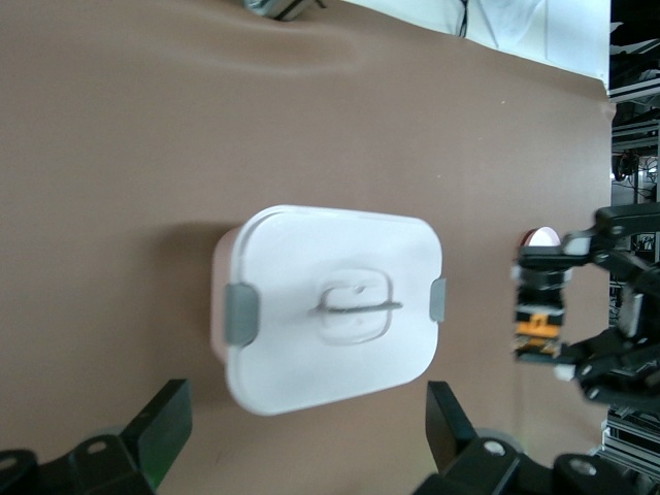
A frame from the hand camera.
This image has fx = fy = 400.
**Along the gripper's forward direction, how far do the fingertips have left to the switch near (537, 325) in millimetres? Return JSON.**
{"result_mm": 183}

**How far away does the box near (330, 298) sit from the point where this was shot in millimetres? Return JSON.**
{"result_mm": 485}

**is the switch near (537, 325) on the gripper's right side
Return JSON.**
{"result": true}

